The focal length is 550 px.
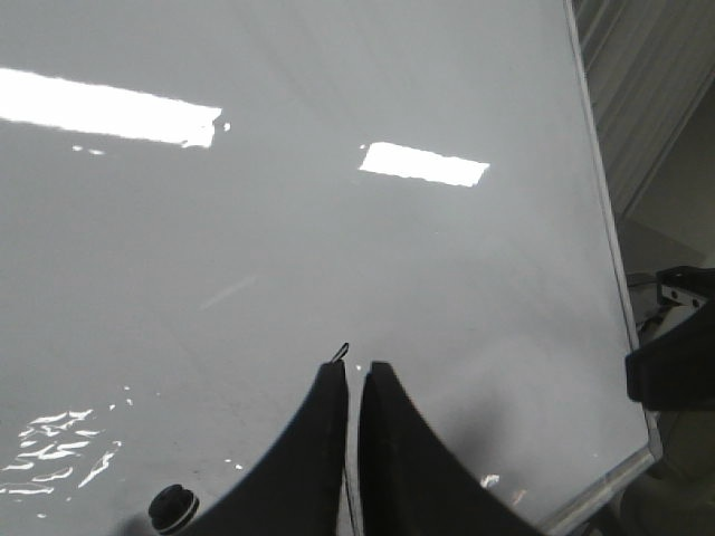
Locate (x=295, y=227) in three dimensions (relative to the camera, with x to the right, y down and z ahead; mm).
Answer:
(-31, -9, 274)

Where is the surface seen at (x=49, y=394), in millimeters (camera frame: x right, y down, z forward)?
(-101, 49, 182)

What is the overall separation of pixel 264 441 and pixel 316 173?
0.14m

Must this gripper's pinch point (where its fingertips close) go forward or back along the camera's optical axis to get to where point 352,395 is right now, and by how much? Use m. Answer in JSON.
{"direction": "back", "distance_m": 0.019}

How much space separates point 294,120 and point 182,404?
149mm

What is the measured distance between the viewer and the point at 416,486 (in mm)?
71

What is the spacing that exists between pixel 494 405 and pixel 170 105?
28.5 cm

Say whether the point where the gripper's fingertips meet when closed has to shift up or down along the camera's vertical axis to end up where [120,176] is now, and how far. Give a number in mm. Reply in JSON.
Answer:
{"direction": "up", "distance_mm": 59}

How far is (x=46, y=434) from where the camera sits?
18.0 cm

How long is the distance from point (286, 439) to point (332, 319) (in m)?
0.20

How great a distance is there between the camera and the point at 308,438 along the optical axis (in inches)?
3.26

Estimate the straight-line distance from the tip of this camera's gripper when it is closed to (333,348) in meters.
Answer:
0.17

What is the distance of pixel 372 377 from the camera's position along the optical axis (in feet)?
0.34

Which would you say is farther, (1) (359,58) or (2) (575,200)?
(2) (575,200)

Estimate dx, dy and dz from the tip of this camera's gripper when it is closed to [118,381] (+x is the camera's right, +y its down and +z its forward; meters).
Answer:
(-0.085, 0.016, 0.083)

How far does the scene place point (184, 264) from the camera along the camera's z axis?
226 millimetres

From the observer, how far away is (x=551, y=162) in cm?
53.1

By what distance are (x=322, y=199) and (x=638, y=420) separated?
0.47m

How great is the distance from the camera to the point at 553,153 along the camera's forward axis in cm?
53.8

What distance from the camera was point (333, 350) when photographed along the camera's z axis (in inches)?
10.99

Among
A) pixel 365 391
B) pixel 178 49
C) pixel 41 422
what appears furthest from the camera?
pixel 178 49

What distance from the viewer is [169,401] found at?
21.1 centimetres

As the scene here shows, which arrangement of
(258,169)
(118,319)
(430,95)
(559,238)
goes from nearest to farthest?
(118,319) < (258,169) < (430,95) < (559,238)

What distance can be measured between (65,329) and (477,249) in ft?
0.94

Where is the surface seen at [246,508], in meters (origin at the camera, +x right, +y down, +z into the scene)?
(-0.013, 0.031, 0.065)

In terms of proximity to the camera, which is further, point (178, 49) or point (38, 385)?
point (178, 49)

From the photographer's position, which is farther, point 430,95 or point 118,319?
point 430,95
